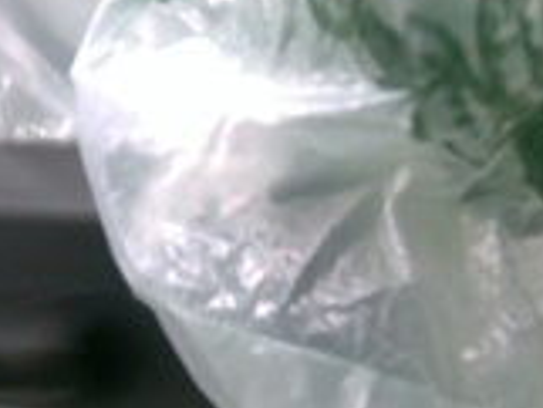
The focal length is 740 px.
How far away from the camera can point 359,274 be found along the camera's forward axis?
59mm

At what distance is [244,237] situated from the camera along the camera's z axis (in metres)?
0.061

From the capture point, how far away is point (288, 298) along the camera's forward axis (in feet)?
0.196

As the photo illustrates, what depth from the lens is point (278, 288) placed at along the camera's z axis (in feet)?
0.197

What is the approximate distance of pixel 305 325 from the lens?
0.194ft

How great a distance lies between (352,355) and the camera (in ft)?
0.191

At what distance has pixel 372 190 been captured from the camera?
0.195 feet

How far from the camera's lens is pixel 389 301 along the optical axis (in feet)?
0.189

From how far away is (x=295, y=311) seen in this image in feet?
0.195
